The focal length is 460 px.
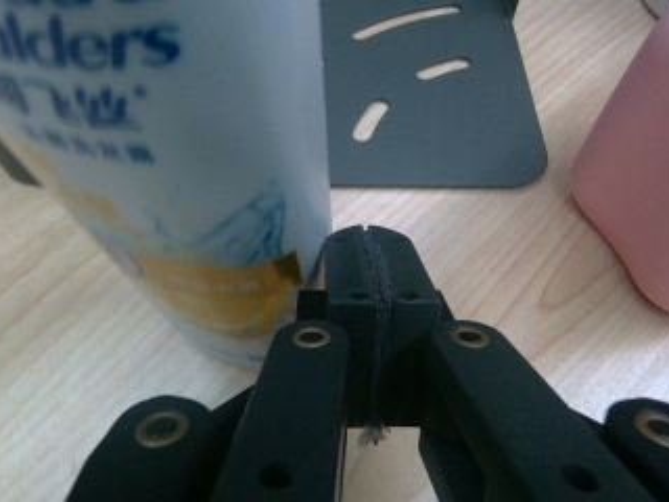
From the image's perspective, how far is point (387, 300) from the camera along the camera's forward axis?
8.2cm

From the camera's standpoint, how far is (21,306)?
154 millimetres

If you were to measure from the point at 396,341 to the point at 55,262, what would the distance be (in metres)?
0.140

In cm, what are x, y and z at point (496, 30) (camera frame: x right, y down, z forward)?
(7.7, -10.5, 21.7)

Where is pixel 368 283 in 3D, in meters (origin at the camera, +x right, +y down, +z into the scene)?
(0.006, 0.006, 0.087)

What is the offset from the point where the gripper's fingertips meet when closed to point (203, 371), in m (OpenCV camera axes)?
(-0.047, 0.030, 0.026)

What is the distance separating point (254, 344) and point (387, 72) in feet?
0.490

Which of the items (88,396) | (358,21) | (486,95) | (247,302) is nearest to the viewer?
(247,302)

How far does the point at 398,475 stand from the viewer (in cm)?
12.4

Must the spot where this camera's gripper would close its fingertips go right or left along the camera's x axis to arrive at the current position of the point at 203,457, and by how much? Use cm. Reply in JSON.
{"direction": "left", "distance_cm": 2.2}

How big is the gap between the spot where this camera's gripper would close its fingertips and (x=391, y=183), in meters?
0.069

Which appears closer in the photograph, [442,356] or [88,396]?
[442,356]

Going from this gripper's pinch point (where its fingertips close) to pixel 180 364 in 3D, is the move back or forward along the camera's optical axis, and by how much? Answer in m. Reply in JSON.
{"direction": "forward", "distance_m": 0.028}

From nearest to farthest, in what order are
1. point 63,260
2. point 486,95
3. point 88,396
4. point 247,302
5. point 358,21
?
point 247,302 < point 88,396 < point 63,260 < point 486,95 < point 358,21

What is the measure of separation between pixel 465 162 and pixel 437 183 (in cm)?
1.5

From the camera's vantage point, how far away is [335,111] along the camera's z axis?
193 mm

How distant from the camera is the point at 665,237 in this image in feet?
0.435

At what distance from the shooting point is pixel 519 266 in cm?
15.6

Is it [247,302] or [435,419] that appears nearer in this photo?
[435,419]

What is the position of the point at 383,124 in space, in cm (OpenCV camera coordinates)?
(2.0, -5.2, 18.8)

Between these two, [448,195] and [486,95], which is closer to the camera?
[448,195]

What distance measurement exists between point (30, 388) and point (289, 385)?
0.396 ft

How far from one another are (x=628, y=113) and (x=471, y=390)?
11.4cm

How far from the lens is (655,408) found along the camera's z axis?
0.199ft

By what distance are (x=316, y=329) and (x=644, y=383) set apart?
115 mm

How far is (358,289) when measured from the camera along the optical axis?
3.32 inches

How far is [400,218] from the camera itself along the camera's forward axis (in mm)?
166
